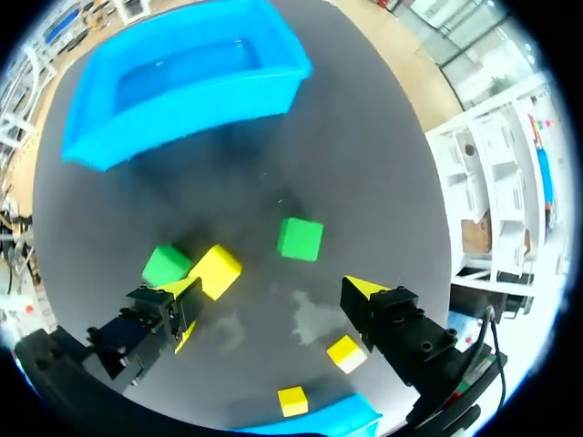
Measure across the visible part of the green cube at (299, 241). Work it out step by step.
Real size ~ 3.1 cm
Edge pixels: (296, 258), (304, 219)
Apparent size = sqrt((304 - 296)**2 + (258 - 219)**2) = 40 px
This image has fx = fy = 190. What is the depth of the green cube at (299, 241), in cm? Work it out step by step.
Depth = focal length * real size / apparent size = 190 * 3.1 / 40 = 14.7 cm
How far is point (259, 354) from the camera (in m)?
0.157
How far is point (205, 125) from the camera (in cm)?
15.9
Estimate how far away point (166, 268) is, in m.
0.128
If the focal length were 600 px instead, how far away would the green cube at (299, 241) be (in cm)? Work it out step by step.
Depth = focal length * real size / apparent size = 600 * 3.1 / 40 = 46.5 cm
